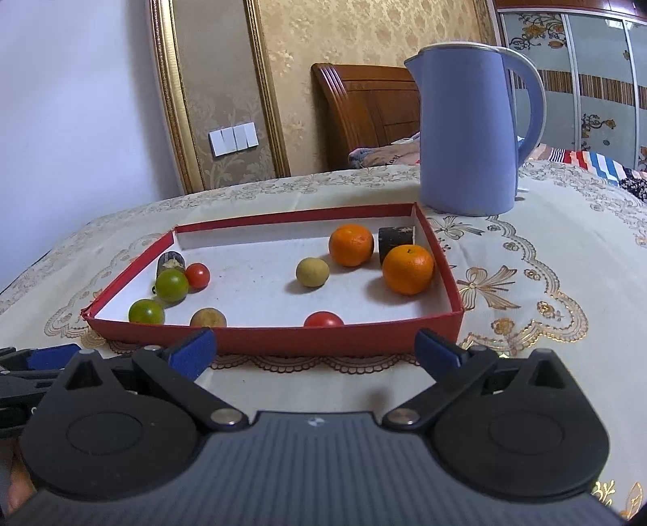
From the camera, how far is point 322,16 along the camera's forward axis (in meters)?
1.044

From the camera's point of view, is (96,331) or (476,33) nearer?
(96,331)

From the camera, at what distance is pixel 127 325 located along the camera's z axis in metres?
0.205

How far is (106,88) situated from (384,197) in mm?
966

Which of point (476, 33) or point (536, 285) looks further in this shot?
point (476, 33)

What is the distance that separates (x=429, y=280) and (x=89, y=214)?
1.041 meters

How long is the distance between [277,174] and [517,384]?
44.53 inches

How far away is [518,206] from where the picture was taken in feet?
1.163

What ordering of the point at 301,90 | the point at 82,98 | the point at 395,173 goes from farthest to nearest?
the point at 301,90 > the point at 82,98 > the point at 395,173

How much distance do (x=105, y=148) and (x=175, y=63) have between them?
362 mm

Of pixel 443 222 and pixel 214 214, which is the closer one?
pixel 443 222

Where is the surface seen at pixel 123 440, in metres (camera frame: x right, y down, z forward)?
(-0.037, 0.036, 0.041)

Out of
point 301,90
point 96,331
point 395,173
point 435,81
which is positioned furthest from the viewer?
point 301,90

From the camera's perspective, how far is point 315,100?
1.160 meters

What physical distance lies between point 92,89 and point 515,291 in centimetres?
117.5

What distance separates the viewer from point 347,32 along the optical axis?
114.0 centimetres

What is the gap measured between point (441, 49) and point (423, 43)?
1.667 metres

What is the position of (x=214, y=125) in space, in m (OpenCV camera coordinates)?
(-0.340, -0.444, 0.915)

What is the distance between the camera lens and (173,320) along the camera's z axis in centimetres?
25.3

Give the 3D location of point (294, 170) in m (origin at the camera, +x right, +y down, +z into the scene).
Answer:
(-0.083, -0.347, 1.191)

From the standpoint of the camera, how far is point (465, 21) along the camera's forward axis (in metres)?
1.653

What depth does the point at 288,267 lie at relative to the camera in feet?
0.994

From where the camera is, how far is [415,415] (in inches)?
2.23
